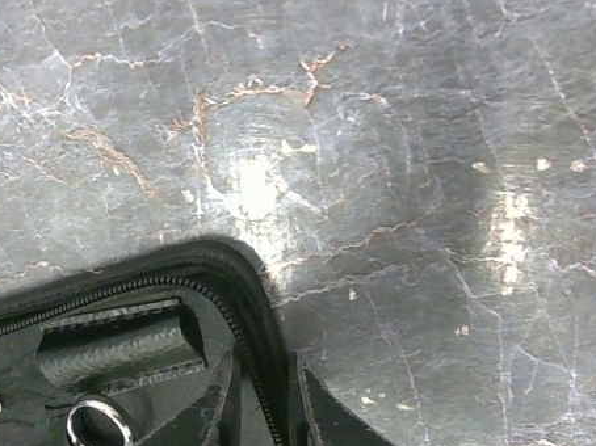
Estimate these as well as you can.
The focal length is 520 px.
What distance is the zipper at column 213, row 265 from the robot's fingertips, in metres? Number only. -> 0.033
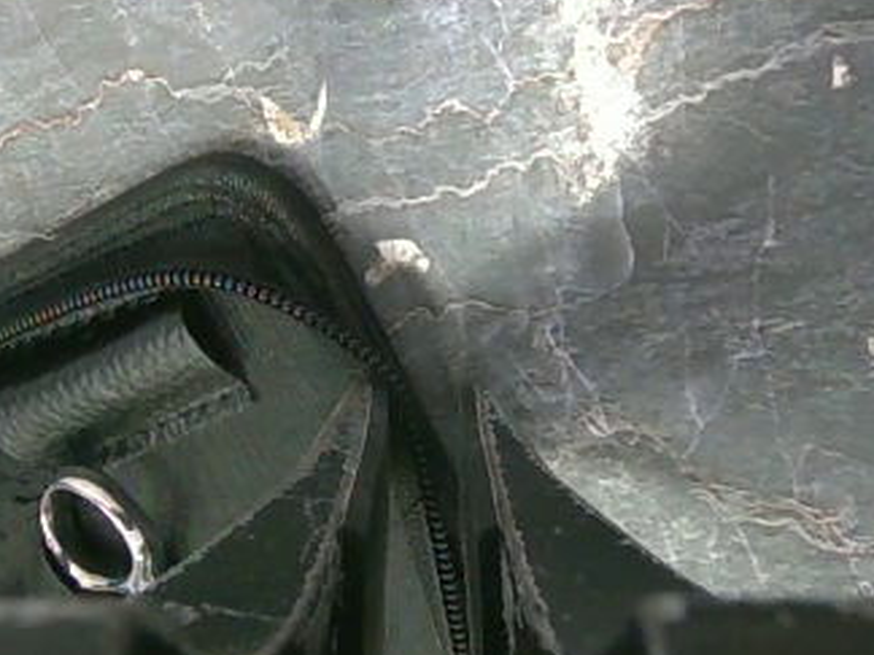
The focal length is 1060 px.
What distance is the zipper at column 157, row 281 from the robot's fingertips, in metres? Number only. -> 0.045
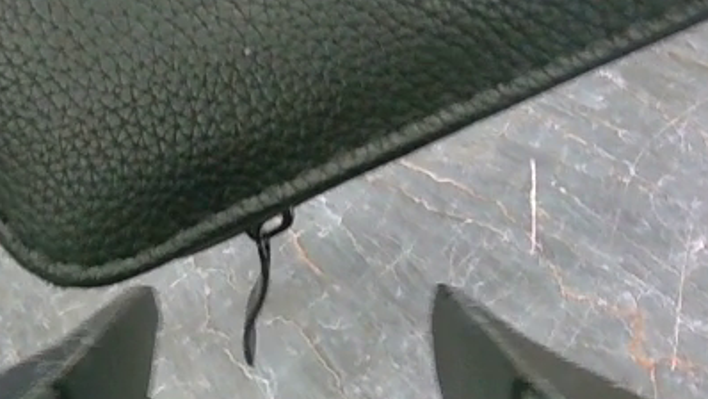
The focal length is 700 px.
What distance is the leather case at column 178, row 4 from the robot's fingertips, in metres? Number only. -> 0.073
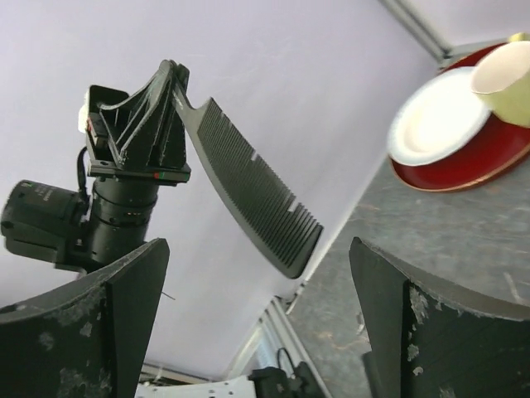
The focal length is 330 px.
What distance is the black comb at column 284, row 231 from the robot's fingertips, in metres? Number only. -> 0.015
